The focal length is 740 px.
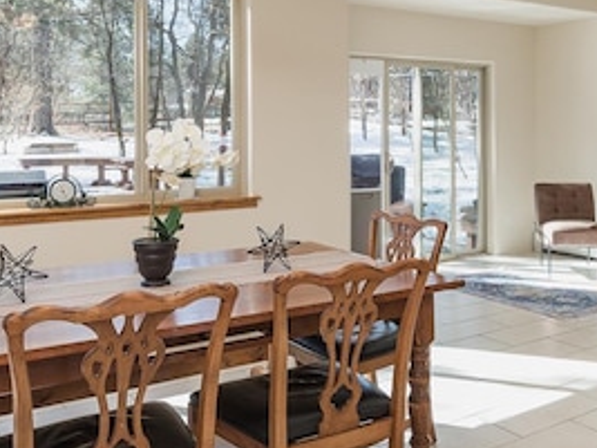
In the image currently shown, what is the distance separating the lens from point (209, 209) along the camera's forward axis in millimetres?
4647

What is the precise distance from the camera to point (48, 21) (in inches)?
170

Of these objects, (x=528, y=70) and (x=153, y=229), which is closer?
(x=153, y=229)

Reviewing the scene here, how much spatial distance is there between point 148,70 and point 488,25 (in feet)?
13.0

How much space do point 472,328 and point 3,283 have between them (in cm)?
311

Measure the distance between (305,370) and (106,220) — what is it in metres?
2.26

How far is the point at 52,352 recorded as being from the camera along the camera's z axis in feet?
6.27

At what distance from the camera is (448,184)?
23.8 feet

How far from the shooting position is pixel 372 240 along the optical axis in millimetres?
3598

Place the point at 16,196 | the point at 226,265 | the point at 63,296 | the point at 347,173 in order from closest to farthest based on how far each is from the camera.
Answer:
the point at 63,296
the point at 226,265
the point at 16,196
the point at 347,173

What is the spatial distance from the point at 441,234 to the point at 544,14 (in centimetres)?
426

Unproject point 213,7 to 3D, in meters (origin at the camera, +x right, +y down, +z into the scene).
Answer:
(-0.54, -1.41, 4.78)

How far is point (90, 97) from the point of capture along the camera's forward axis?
14.7ft

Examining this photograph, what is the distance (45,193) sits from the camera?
4378 millimetres

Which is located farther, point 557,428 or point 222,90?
point 222,90

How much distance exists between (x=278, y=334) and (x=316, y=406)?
0.35 metres

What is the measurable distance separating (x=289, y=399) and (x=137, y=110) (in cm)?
279

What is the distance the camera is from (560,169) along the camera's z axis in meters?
7.34

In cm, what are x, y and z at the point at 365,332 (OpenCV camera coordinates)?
(20, 31, 214)

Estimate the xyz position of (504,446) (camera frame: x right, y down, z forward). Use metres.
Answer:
(0.86, 0.92, 3.06)

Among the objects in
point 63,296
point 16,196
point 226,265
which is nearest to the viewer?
point 63,296

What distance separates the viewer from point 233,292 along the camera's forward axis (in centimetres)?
179

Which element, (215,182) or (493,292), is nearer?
(215,182)
